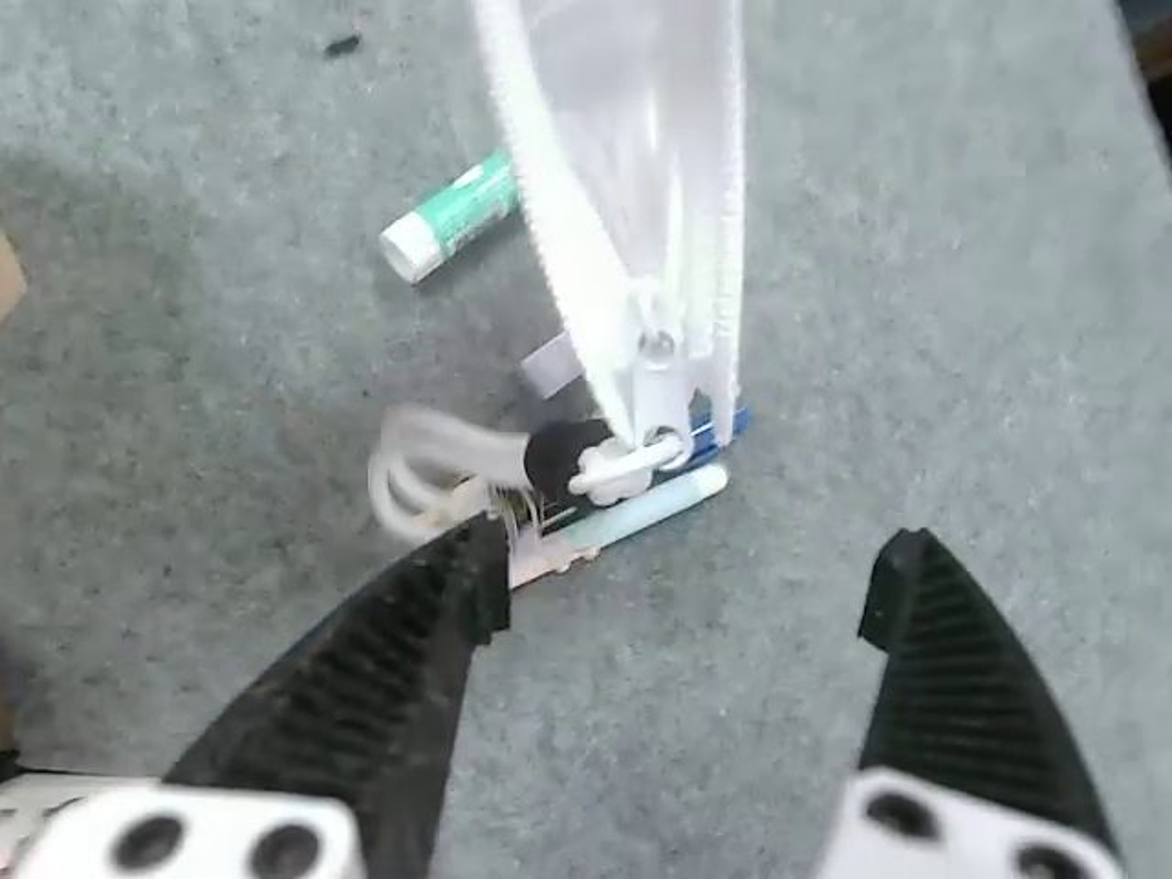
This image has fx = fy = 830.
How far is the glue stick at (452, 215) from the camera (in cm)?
27.2
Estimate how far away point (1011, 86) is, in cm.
40.1
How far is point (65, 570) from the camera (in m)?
0.249
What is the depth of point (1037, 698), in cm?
9.0
